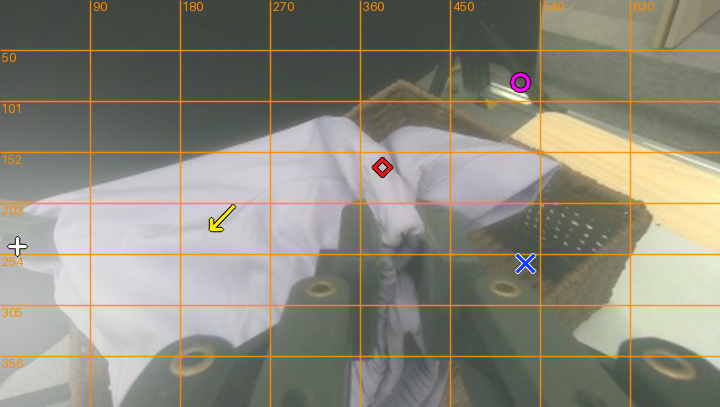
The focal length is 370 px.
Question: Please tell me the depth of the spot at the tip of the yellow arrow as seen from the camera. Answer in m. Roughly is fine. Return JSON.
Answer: {"estimate_m": 0.16}

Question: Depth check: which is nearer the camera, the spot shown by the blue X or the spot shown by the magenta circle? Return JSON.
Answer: {"estimate": "spot shown by the blue X"}

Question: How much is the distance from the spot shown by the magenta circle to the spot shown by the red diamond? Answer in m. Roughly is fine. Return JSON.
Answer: {"estimate_m": 1.42}

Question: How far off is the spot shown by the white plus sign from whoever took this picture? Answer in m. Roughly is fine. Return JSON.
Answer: {"estimate_m": 0.18}

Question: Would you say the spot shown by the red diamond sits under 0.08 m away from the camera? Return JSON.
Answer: {"estimate": false}

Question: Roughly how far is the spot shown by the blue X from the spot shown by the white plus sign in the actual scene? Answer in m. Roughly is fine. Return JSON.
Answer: {"estimate_m": 0.37}

